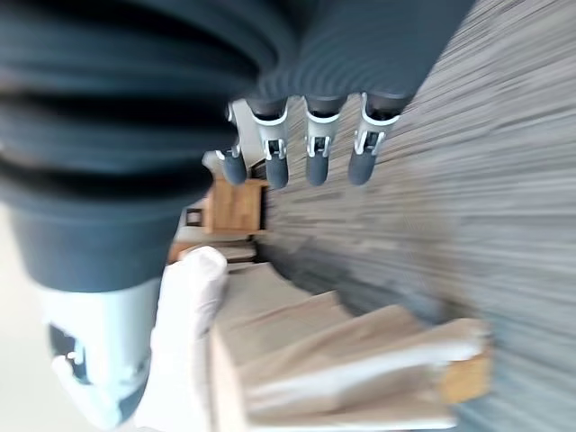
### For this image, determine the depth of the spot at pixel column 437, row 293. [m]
0.782 m.

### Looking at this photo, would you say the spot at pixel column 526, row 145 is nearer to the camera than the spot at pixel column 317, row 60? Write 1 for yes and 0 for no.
0

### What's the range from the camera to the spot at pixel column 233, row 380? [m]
0.538 m.

